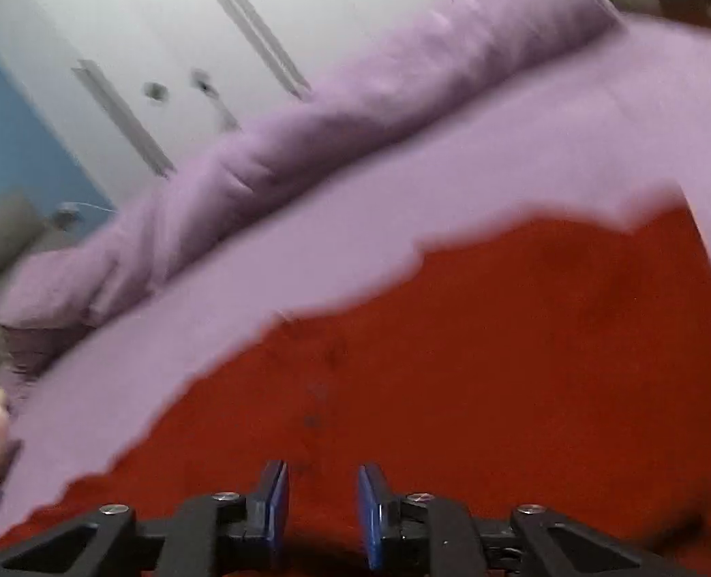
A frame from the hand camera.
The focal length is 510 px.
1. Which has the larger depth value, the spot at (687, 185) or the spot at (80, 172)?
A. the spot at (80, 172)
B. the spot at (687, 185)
A
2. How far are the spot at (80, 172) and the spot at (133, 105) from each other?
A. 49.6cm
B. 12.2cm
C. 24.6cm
A
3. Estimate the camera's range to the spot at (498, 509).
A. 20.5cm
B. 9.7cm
A
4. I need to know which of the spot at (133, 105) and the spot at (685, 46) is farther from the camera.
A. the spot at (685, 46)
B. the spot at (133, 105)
B
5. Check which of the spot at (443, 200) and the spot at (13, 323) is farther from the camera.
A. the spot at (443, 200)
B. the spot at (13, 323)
B
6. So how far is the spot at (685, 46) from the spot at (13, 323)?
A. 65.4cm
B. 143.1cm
B
